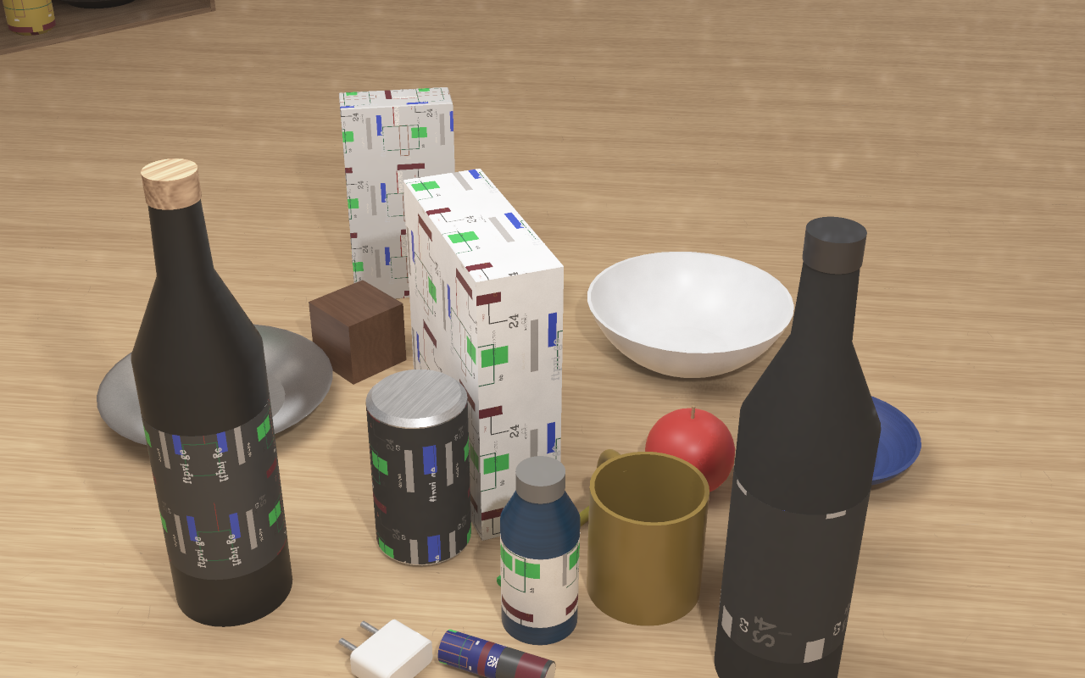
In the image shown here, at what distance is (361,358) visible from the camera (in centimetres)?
105.7

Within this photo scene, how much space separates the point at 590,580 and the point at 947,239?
65.0 centimetres

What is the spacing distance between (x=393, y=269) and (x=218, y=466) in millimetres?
439

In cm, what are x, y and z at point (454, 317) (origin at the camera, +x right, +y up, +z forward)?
(-5.8, 1.4, 84.9)

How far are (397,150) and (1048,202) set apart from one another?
0.720 metres

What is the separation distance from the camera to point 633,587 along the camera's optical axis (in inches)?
31.82

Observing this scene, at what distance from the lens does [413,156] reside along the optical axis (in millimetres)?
1115

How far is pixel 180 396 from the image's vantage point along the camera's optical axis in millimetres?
728

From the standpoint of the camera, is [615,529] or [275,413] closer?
[615,529]

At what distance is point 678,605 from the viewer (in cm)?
82.2

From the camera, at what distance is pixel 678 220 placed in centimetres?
133.0

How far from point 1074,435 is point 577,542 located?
1.502 ft

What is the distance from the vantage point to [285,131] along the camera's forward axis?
60.25 inches

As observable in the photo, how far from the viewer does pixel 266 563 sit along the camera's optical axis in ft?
2.661

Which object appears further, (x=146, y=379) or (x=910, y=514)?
(x=910, y=514)

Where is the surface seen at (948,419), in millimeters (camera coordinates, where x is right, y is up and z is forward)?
(325, -65, 1024)

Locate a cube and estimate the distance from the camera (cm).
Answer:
[358,330], 104.3 cm

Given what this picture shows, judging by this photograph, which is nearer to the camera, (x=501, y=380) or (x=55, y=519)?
(x=501, y=380)
